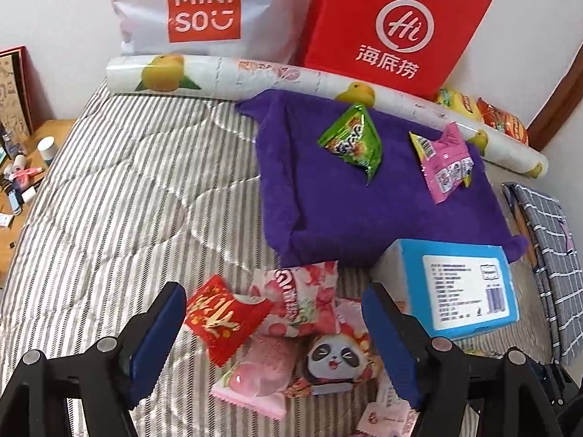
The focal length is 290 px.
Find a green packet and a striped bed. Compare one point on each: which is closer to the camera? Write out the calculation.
Green packet: pixel (351, 142), depth ≈ 30.3 cm
Striped bed: pixel (130, 186), depth ≈ 25.8 cm
Comparison: 25.8 < 30.3
Answer: striped bed
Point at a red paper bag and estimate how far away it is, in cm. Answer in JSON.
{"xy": [391, 14], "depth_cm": 28.2}
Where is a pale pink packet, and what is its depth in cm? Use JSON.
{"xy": [260, 377], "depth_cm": 17.3}
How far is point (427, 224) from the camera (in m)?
0.30
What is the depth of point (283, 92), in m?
0.33
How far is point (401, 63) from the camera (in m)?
0.34
